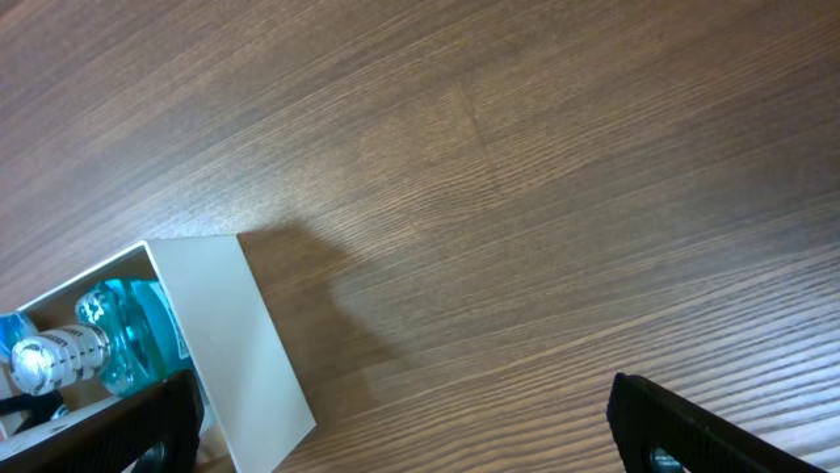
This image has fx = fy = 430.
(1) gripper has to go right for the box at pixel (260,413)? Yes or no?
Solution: no
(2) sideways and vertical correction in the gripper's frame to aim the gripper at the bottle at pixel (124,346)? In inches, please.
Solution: You'd move 6.9 inches to the left and 3.7 inches down.
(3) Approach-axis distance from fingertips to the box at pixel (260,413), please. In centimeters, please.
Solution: It's 16.0 centimeters.
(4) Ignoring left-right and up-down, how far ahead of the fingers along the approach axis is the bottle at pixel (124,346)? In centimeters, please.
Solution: 12.9 centimeters ahead.
